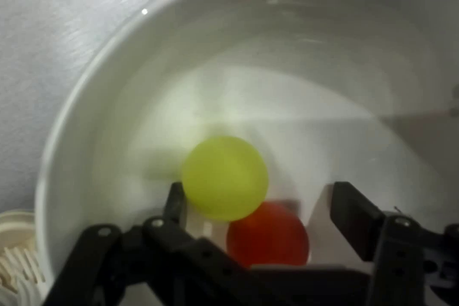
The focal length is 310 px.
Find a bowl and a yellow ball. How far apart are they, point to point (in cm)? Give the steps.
Bowl: at (331, 79), depth: about 14.8 cm
Yellow ball: at (224, 169), depth: about 14.1 cm
Offset across the image: about 6.6 cm
Depth offset = 14.8 - 14.1 = 0.7 cm
Straight-line distance = sqrt(offset across the image^2 + depth offset^2) = sqrt(6.6^2 + 0.7^2) = 6.6 cm
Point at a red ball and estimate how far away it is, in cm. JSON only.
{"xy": [268, 240], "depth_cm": 14.4}
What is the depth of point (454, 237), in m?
0.11
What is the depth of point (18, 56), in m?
0.16
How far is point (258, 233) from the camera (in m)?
0.15
